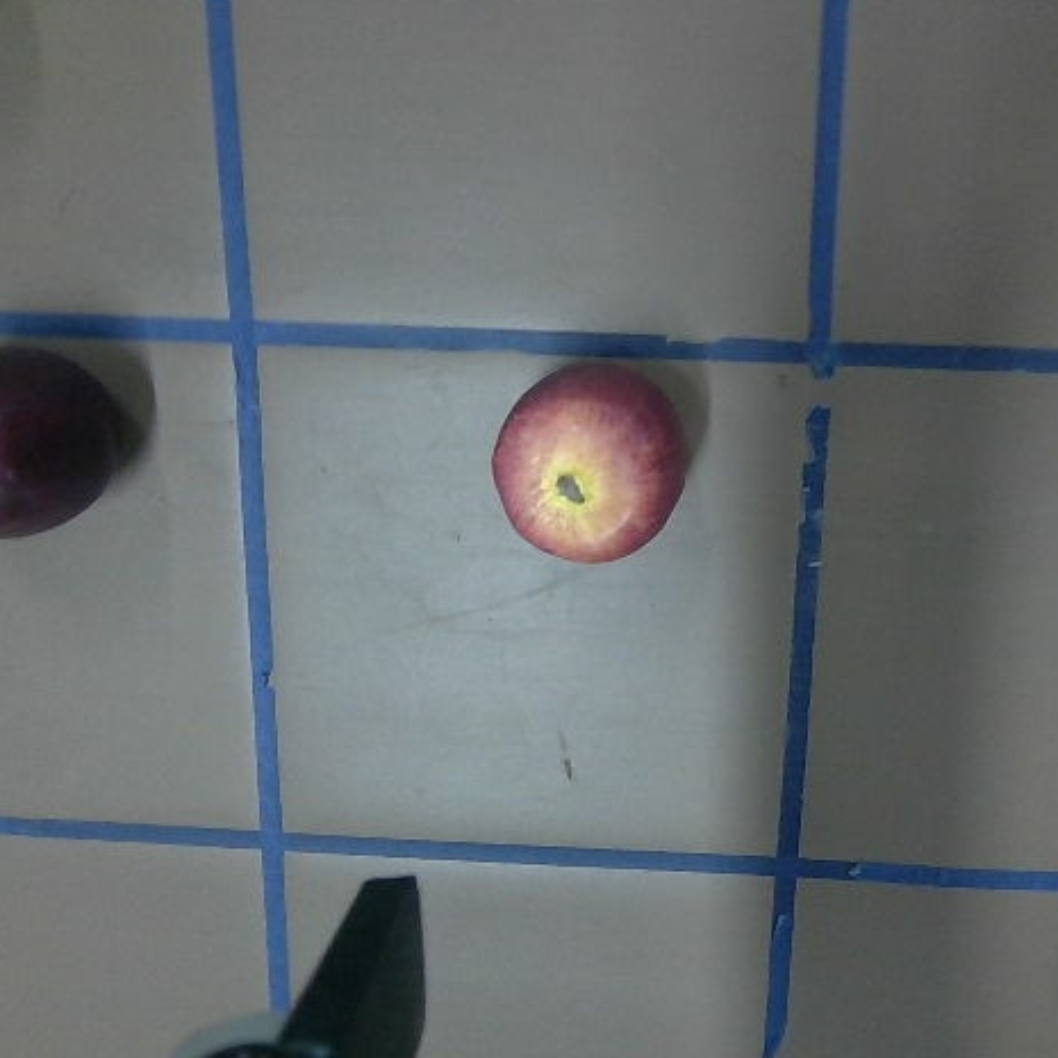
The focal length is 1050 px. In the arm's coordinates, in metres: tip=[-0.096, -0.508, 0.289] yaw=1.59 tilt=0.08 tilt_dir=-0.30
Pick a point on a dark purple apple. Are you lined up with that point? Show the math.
Dark purple apple: pixel (19, 422)
Going straight down, the gripper lands at: (705, 517)
Offset right in the image: about -0.254 m
Offset up in the image: about 0.053 m
Image right, in the arm's axes = (cos(yaw), sin(yaw)) = (cos(1.59), sin(1.59)) = (-0.019, 1.000)
Image up, in the arm's axes = (-sin(yaw), cos(yaw)) = (-1.000, -0.019)
Move = offset right * image right + offset up * image up = -0.254 * (-0.019, 1.000) + 0.053 * (-1.000, -0.019) = (-0.048, -0.255) m
Target = tip + move = (-0.096, -0.508) + (-0.048, -0.255) = (-0.144, -0.763) m
Distance to move = sqrt((-0.048)^2 + (-0.255)^2) = 0.259 m
Lined up (within 0.02 m)? 0.259 >= 0.02, so no
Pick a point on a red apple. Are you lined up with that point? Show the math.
Red apple: pixel (590, 456)
Going straight down, the gripper lands at: (705, 517)
Offset right in the image: about -0.043 m
Offset up in the image: about 0.036 m
Image right, in the arm's axes = (cos(yaw), sin(yaw)) = (cos(1.59), sin(1.59)) = (-0.019, 1.000)
Image up, in the arm's axes = (-sin(yaw), cos(yaw)) = (-1.000, -0.019)
Move = offset right * image right + offset up * image up = -0.043 * (-0.019, 1.000) + 0.036 * (-1.000, -0.019) = (-0.035, -0.044) m
Target = tip + move = (-0.096, -0.508) + (-0.035, -0.044) = (-0.131, -0.552) m
Distance to move = sqrt((-0.035)^2 + (-0.044)^2) = 0.056 m
Lined up (within 0.02 m)? 0.056 >= 0.02, so no
